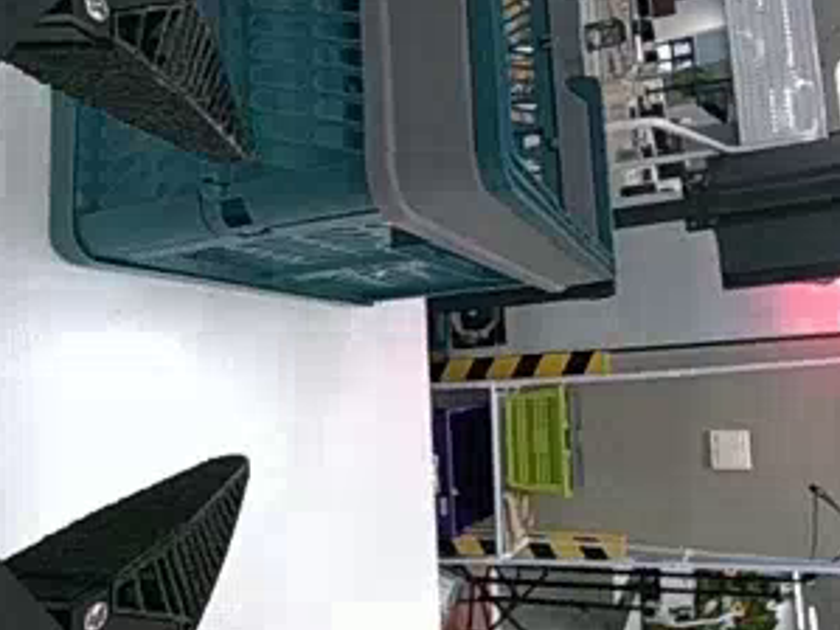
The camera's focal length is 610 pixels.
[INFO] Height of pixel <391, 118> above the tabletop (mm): 208
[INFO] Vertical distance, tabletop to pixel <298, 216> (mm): 153
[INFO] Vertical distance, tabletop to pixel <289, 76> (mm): 145
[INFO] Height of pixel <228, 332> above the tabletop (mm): 0
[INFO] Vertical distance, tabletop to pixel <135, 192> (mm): 50
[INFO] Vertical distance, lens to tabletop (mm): 325
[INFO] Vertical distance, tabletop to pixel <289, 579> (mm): 0
